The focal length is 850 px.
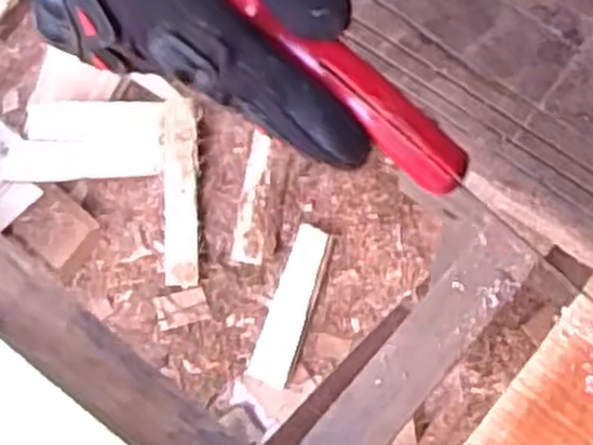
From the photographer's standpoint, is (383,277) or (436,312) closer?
(436,312)

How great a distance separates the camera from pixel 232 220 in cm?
110.1

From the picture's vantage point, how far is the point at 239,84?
0.27m

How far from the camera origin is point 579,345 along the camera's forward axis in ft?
1.17

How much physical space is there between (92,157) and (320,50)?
3.082 ft

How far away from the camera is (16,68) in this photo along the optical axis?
1.27 metres

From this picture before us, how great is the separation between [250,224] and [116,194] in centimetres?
20.6

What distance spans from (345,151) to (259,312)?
843mm

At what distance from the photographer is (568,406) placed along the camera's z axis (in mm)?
349

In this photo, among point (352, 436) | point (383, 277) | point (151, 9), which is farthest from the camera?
point (383, 277)

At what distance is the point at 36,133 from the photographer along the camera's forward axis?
117.1 centimetres

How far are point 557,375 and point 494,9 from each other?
0.19 meters

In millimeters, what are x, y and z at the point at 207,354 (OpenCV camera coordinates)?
(-115, 173, 1104)

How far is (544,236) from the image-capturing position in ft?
1.31

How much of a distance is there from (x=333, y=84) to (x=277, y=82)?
19 mm

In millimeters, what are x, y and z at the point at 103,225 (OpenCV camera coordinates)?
(-255, 4, 1136)

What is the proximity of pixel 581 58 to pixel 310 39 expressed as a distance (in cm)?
20.0

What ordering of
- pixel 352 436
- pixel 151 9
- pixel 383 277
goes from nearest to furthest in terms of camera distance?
1. pixel 151 9
2. pixel 352 436
3. pixel 383 277

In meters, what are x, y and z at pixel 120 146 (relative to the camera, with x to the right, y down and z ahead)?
(-0.240, -0.103, 1.177)

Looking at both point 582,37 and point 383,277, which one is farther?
point 383,277

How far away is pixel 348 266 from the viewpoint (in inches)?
42.49

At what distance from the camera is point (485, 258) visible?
16.60 inches

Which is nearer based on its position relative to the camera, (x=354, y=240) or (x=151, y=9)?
(x=151, y=9)
